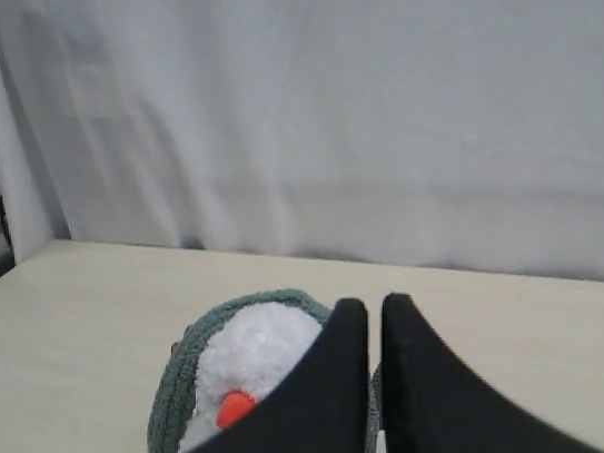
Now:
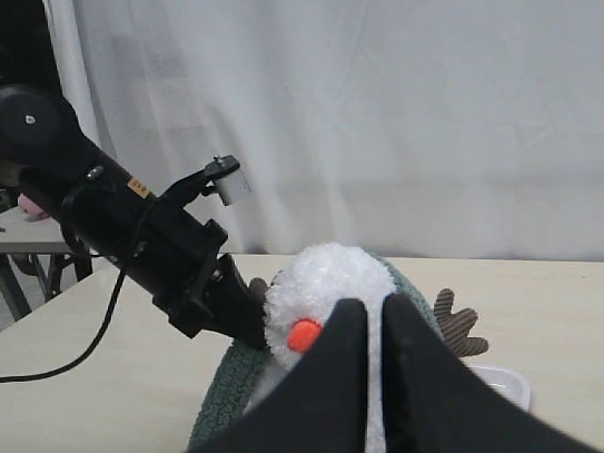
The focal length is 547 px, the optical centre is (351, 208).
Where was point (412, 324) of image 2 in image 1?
on the gripper
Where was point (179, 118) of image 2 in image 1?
[103, 107]
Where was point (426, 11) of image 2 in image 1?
[372, 15]
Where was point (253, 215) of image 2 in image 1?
[188, 210]
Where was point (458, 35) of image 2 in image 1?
[405, 43]
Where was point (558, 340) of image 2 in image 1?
[489, 369]
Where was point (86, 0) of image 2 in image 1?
out of view
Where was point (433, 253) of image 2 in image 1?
[374, 257]
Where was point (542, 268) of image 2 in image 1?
[479, 281]
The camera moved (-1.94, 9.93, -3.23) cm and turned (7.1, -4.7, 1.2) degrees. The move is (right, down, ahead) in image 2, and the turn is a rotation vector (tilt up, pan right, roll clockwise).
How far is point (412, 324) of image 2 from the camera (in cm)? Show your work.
In image 1: it moves with the camera, so can't triangulate
Depth: about 10.0 cm
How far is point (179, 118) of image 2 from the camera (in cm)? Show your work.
In image 1: (103, 107)
Lens distortion: small
Without the rotation = (103, 107) rotated by (-7.1, 4.7, -1.2) degrees = (157, 183)
Disparity in y = 183 - 118 = 65 px
Pixels from centre = 183 - 208 = -25 px
Depth = (focal length * move down - pixels from centre * move ahead) / disparity = (547 * 9.93 - (-25) * (-3.23)) / 65 = (5431.71 - 80.75) / 65 = 5350.96 / 65 = 82.3 cm
